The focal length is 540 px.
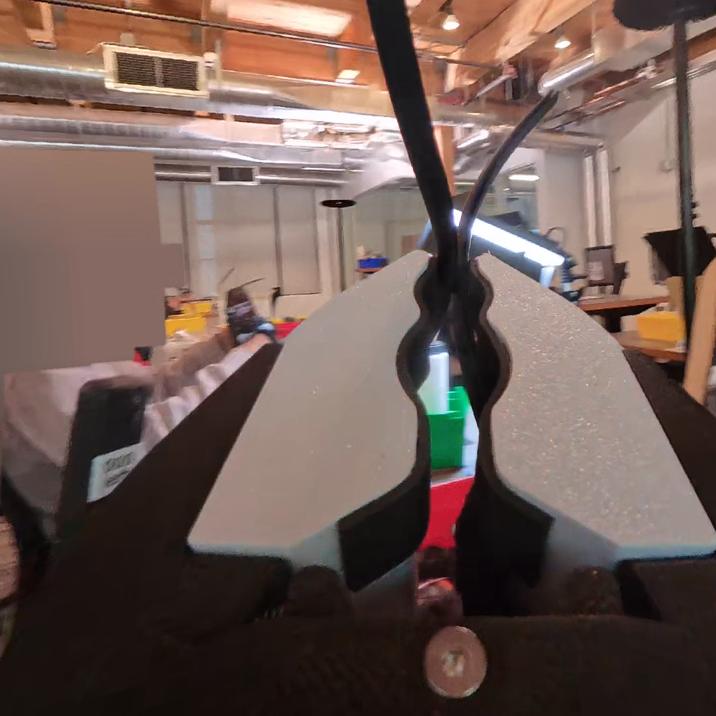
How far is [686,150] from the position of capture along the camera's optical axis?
4.754 ft

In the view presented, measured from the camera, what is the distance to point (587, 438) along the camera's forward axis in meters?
0.075

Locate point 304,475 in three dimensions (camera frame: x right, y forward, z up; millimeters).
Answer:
(-6, 77, -15)

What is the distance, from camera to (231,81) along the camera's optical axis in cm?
459.9

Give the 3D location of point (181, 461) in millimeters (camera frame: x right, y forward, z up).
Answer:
(-23, 82, -13)

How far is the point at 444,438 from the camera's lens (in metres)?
0.956

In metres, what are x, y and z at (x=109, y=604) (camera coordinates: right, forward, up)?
(-0.025, 0.067, -0.026)

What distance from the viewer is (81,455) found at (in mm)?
401

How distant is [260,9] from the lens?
4.574m

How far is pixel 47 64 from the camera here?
4.222 metres

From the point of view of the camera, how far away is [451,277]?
12.2 centimetres

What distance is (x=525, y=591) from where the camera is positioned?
363mm
